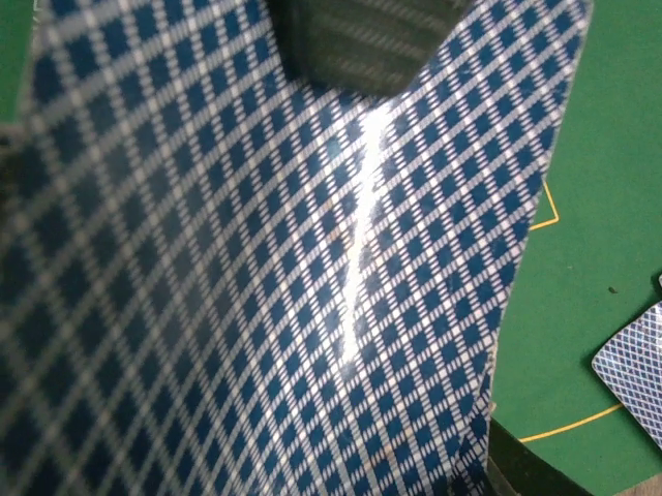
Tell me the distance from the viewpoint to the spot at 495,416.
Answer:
19.3 cm.
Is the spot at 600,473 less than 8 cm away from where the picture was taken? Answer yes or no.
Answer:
No.
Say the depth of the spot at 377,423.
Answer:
5.6 cm.
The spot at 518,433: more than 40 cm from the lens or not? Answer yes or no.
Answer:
No.
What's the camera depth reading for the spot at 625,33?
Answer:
21.1 cm.
